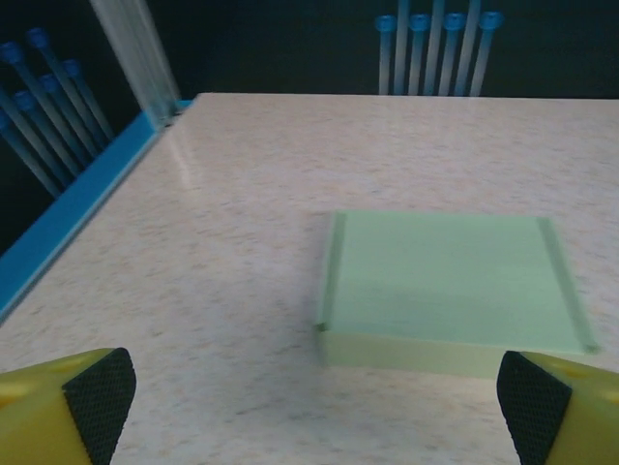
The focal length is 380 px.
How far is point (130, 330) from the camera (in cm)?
28.0
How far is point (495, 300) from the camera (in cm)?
22.2
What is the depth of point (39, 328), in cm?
28.9
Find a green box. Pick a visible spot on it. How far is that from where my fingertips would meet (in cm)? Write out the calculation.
Where the fingertips would meet: at (314, 370), depth ≈ 9.3 cm
Green box: at (435, 293), depth ≈ 22.9 cm
Forward = object depth - fingertip depth = 22.9 - 9.3 = 13.6 cm
Right of the fingertips ≈ 7.6 cm
Down from the fingertips ≈ 0.3 cm
Total distance = √(forward² + right² + down²) = √(13.6² + 7.6² + 0.3²) = 15.6 cm
